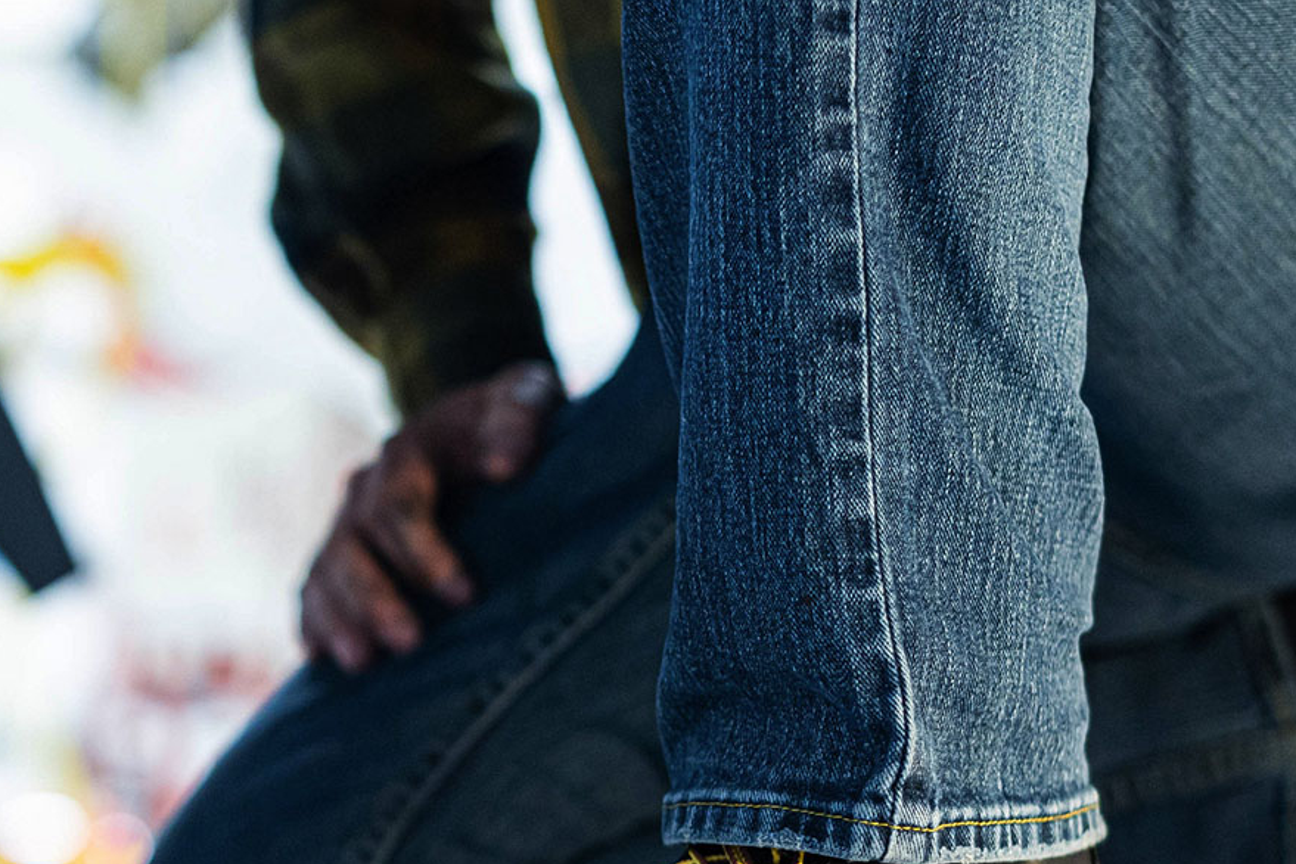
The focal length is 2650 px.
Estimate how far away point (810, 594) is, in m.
0.805
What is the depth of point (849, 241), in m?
0.806
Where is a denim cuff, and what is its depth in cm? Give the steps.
Pixel: (886, 832)
Edges: (662, 824), (1102, 836)
Apparent size = sqrt((1102 - 662)^2 + (836 - 824)^2) = 440 px
Real size: about 13.7 cm
Depth = focal length * real size / apparent size = 2650 * 13.7 / 440 = 82.5 cm
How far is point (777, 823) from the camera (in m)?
0.818
